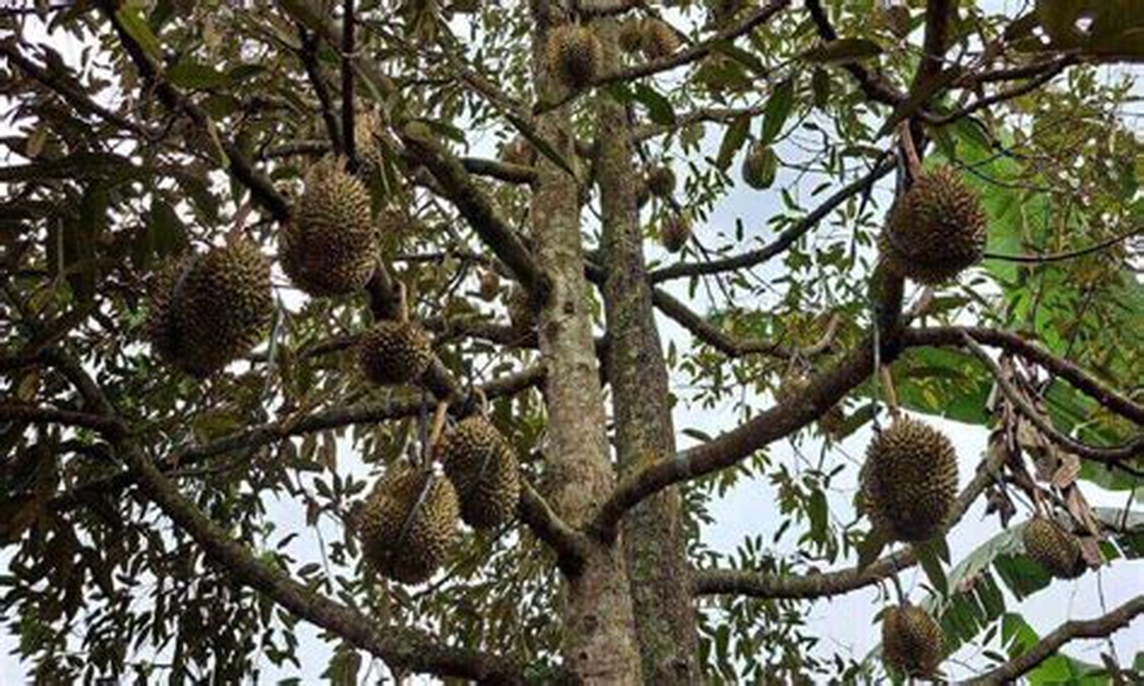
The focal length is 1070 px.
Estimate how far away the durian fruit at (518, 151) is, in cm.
359.2
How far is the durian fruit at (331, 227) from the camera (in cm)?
144.7
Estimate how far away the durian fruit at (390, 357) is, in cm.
165.0
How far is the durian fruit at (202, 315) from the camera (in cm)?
140.0
